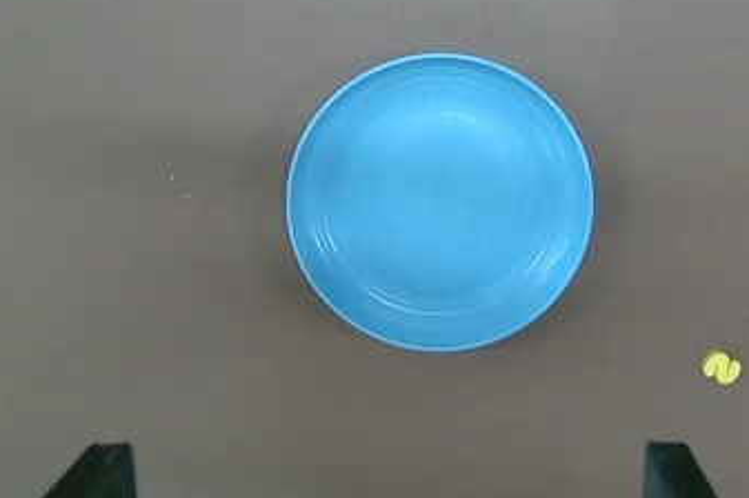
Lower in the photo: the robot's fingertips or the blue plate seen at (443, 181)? the robot's fingertips
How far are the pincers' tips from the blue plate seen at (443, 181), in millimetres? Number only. 412
